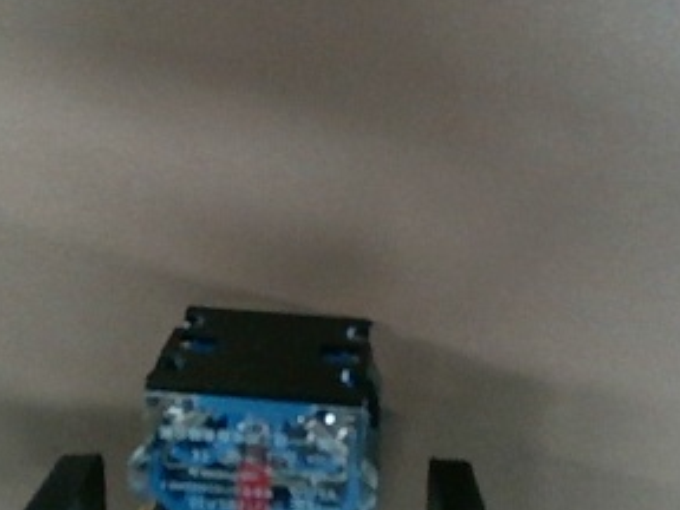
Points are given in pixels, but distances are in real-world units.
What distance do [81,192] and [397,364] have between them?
6.1 cm

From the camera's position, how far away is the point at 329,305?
0.512 ft

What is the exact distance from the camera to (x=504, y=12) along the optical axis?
0.14m

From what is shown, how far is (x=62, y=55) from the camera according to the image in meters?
0.14

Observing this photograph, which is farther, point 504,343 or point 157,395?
point 504,343

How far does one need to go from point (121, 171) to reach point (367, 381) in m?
0.05

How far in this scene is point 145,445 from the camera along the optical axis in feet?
0.46

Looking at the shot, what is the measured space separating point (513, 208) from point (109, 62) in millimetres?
68

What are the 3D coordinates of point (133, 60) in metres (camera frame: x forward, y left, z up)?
(0.141, 0.032, 0.031)

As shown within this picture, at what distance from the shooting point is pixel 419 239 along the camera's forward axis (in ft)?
0.49

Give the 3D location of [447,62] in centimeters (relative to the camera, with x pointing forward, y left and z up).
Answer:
(13.8, -1.6, 3.0)

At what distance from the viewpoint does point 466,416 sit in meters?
0.16

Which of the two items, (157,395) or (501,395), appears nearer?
(157,395)

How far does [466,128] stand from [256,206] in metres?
0.04

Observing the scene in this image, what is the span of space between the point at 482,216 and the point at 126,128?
0.194ft

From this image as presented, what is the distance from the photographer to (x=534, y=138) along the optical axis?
0.14m

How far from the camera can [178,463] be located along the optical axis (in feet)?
0.46

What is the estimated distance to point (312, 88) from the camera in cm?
14.1

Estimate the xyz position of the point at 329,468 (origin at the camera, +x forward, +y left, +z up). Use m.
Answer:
(0.138, 0.002, -0.031)

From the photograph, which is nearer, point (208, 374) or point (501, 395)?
point (208, 374)

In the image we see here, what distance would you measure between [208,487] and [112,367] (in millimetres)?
35
